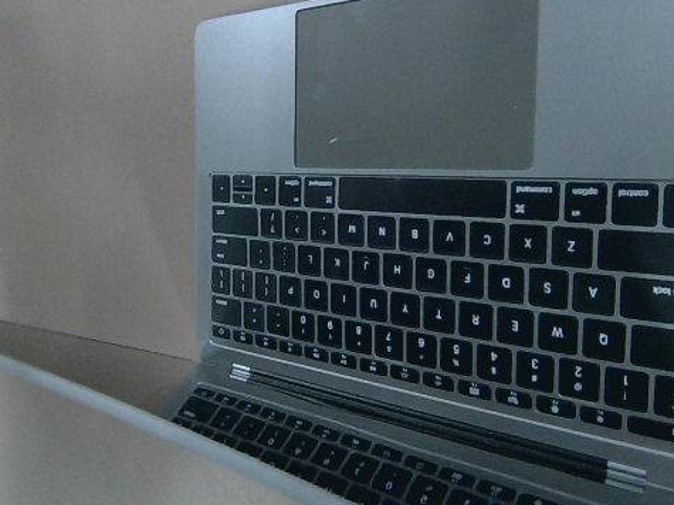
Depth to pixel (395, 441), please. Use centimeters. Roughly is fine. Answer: about 32cm
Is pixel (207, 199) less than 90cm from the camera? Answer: yes
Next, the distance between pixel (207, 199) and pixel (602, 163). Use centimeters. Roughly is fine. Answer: about 24cm
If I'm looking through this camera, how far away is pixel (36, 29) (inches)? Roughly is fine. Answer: about 21in
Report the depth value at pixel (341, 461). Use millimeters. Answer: about 305mm
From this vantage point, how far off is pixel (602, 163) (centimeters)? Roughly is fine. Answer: about 26cm
